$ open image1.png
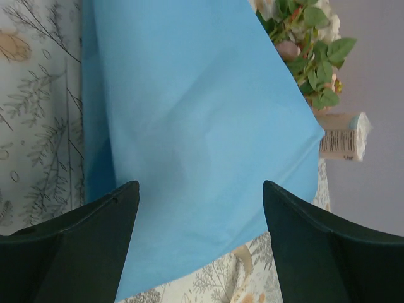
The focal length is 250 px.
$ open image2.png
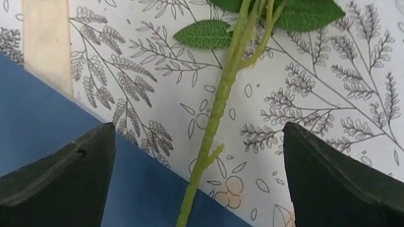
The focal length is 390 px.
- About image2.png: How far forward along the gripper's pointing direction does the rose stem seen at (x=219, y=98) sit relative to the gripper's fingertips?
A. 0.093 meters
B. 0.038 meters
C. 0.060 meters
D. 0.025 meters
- B.
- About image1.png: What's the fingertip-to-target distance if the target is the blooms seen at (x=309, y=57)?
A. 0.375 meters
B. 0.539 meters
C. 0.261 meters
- A.
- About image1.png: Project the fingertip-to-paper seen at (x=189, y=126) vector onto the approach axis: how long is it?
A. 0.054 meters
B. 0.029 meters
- A.
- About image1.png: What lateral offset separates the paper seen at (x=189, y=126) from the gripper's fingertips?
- left 0.008 meters
